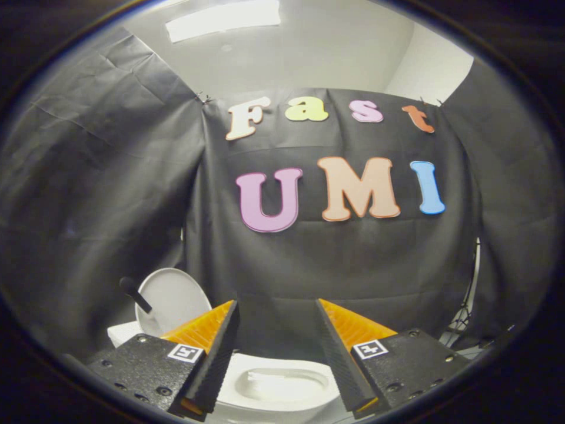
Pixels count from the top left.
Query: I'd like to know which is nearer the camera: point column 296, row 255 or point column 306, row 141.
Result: point column 296, row 255
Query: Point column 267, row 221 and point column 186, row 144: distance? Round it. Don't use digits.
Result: fifty-four centimetres
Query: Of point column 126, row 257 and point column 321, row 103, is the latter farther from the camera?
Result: yes
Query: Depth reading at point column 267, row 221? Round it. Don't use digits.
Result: sixty-eight centimetres
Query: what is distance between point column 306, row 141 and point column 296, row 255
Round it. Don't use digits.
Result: fifty-two centimetres
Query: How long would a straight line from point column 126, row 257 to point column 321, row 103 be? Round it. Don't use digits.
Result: one hundred nine centimetres
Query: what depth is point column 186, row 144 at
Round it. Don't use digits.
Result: seventy-two centimetres
